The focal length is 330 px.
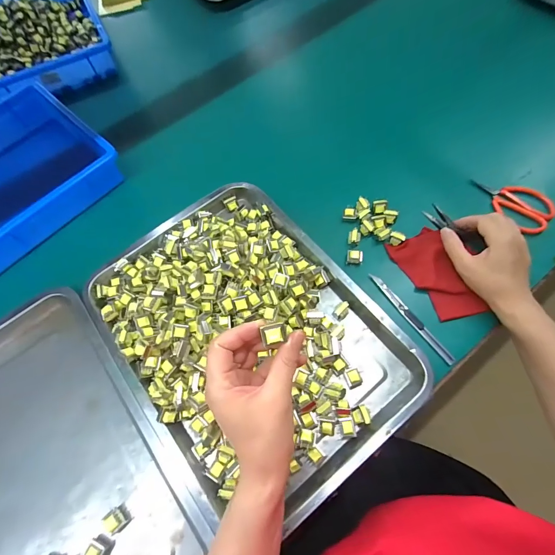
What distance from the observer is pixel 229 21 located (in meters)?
0.770

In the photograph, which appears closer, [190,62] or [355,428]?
[355,428]

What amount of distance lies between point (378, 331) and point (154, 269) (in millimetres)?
295

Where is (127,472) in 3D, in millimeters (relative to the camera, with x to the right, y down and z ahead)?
(-167, 216, 371)

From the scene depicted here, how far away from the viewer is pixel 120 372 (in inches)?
15.58

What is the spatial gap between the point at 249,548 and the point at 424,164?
28.25 inches

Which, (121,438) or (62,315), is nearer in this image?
(121,438)

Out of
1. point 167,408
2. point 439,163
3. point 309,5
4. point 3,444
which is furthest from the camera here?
point 309,5

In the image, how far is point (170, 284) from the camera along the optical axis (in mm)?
402

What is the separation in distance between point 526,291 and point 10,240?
25.67 inches

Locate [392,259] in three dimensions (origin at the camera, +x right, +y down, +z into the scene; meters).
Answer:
(0.158, -0.024, 0.457)

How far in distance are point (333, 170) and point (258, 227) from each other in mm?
485

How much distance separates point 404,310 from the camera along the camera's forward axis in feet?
1.391

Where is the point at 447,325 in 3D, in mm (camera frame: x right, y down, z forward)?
(211, 59, 414)

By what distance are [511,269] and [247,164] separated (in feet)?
2.253

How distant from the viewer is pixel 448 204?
67.0 cm

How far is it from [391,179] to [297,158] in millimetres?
264

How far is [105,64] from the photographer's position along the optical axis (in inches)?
24.30

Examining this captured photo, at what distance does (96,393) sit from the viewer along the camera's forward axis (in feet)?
1.335

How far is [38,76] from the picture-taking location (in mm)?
578

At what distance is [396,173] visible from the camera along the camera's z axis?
2.514 ft

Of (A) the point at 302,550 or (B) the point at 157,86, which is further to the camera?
(B) the point at 157,86

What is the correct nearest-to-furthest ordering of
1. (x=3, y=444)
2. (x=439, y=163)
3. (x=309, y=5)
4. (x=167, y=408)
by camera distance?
1. (x=167, y=408)
2. (x=3, y=444)
3. (x=439, y=163)
4. (x=309, y=5)
